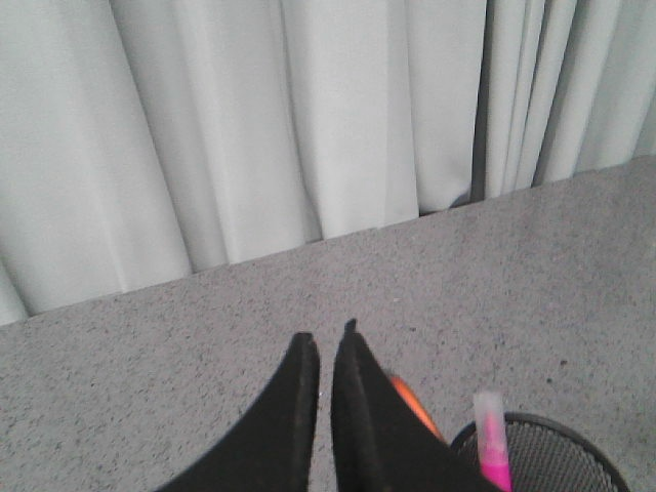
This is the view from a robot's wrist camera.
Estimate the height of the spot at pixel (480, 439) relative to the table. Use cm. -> Its height is 10.2 cm.
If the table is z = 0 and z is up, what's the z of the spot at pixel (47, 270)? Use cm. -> Its height is 3.2 cm.
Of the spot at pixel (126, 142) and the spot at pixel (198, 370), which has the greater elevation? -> The spot at pixel (126, 142) is higher.
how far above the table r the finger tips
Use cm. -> I'd estimate 25.0 cm.
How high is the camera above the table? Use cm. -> The camera is at 34.1 cm.
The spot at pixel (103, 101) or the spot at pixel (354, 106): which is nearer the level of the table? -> The spot at pixel (354, 106) is lower.
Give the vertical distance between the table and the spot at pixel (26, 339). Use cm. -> Its height is 0.0 cm.
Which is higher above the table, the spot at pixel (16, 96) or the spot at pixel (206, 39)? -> The spot at pixel (206, 39) is higher.
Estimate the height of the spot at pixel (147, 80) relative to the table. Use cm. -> It's 20.4 cm up.
